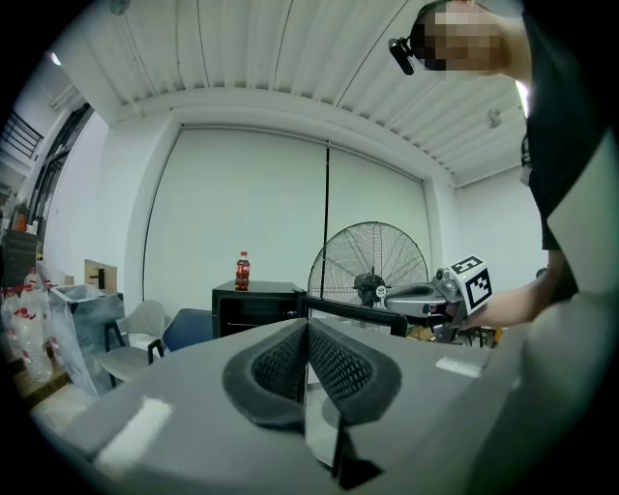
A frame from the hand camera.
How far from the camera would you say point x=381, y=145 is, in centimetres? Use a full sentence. The camera is separated from point x=381, y=145 by 157.1 centimetres.
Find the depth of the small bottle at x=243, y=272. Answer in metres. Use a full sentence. From the lens, the small bottle at x=243, y=272 is about 0.595 metres away.
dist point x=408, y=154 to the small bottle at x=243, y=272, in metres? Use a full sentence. Point x=408, y=154 and the small bottle at x=243, y=272 are 2.550 metres apart.
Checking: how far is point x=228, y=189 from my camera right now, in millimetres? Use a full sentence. From where the picture was taken, point x=228, y=189 is about 1187 millimetres away.
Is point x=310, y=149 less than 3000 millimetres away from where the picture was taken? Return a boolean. true
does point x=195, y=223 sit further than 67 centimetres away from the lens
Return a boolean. true
